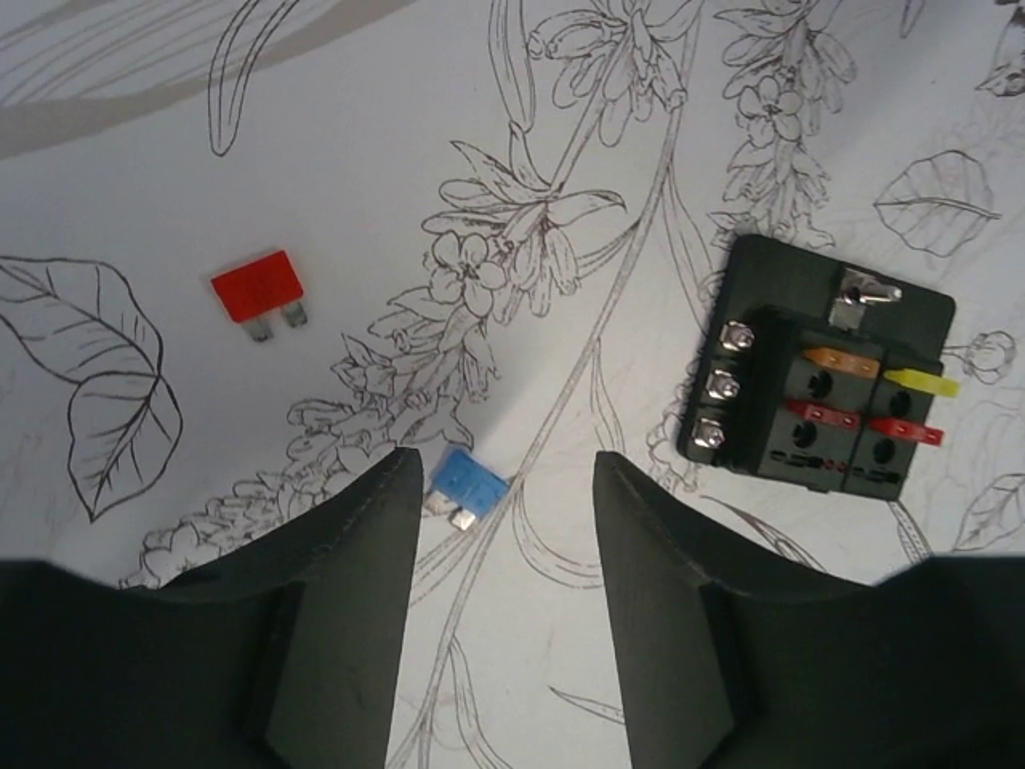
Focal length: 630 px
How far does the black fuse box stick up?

2.9 centimetres.

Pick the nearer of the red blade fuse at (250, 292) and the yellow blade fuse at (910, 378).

The red blade fuse.

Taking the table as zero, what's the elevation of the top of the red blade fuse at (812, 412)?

2.9 centimetres.

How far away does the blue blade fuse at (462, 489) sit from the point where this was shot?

17.9 centimetres.

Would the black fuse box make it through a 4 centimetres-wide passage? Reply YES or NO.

NO.

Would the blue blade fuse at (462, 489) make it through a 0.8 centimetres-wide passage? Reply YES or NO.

NO.

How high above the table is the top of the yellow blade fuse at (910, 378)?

2.9 centimetres.

